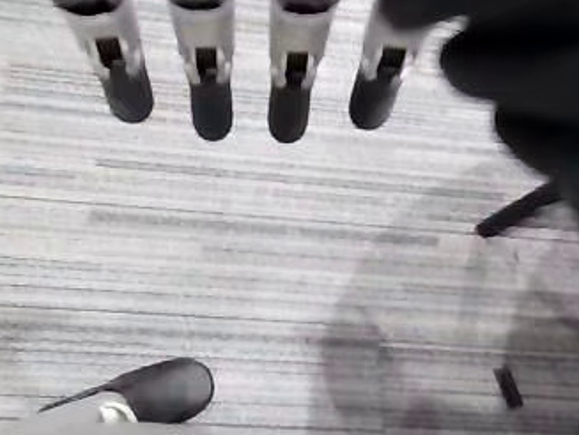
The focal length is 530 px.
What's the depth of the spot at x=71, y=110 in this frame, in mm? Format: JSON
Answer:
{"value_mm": 606}
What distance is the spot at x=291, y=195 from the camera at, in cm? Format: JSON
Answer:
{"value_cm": 61.9}
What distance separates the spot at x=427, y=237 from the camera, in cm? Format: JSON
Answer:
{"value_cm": 62.9}
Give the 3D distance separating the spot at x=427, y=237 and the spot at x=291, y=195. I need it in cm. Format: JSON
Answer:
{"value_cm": 16.6}
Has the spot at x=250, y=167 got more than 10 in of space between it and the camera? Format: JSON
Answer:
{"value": true}
